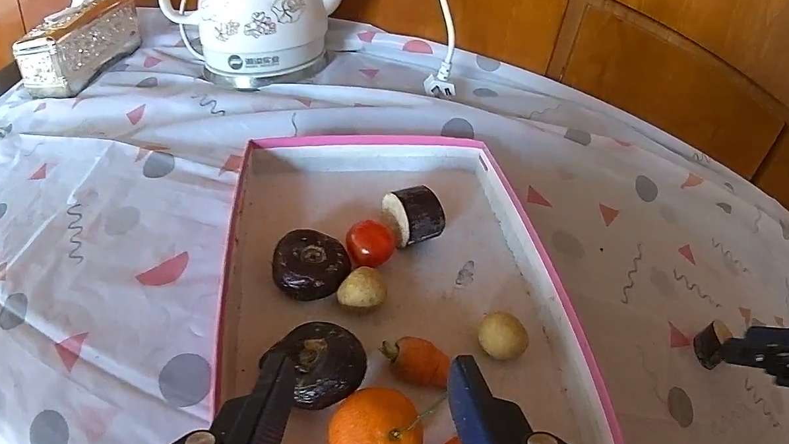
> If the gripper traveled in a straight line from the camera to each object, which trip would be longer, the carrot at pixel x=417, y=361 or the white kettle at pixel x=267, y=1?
the white kettle
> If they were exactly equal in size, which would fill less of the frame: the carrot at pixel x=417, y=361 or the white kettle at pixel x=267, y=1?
the white kettle
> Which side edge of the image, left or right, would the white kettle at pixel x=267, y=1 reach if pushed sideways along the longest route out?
right
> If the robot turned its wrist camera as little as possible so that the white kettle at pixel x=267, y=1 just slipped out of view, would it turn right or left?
right
